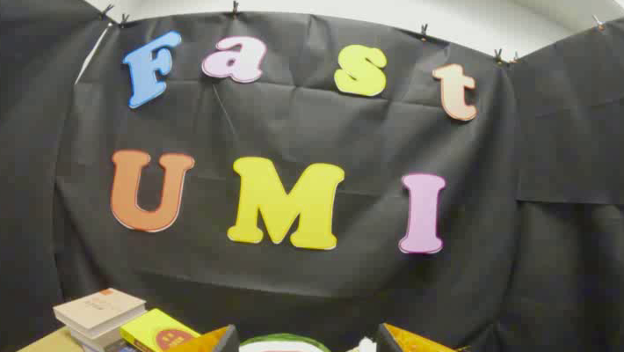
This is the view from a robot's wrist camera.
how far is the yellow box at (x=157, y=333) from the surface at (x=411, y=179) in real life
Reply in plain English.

The estimated distance from the yellow box at (x=157, y=333) to the surface at (x=411, y=179) is 93 cm.

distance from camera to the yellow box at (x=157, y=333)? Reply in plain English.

The depth of the yellow box at (x=157, y=333) is 53 cm.

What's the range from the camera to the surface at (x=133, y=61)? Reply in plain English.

The range from the camera to the surface at (x=133, y=61) is 96 cm.

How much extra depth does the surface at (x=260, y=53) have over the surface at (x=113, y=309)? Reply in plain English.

The distance from the camera to the surface at (x=260, y=53) exceeds that to the surface at (x=113, y=309) by 42 cm.

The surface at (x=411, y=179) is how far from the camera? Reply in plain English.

In this image, the depth of the surface at (x=411, y=179) is roughly 91 cm.

